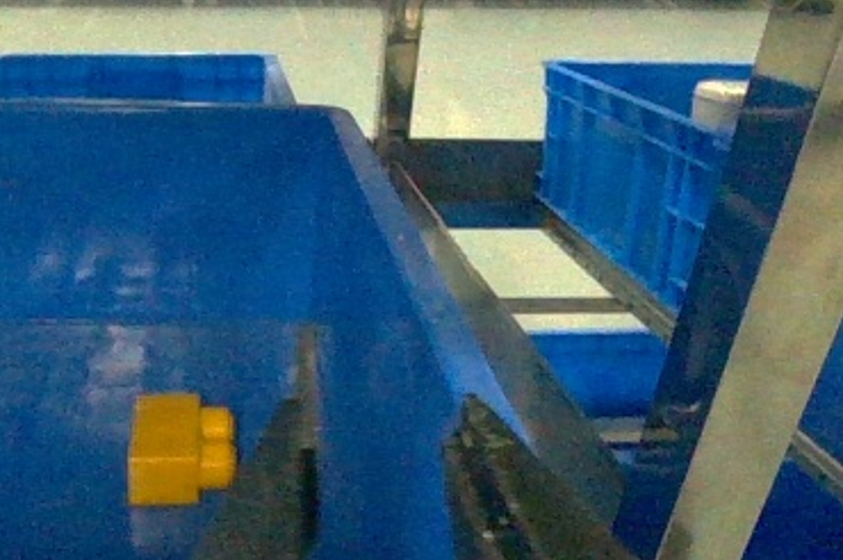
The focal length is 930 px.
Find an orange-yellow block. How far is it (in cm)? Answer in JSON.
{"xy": [181, 442], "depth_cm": 49.7}
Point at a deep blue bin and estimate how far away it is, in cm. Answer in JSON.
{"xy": [167, 78], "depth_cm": 106.0}
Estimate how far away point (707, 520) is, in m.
0.360
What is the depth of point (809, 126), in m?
0.276
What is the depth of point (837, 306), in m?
0.307
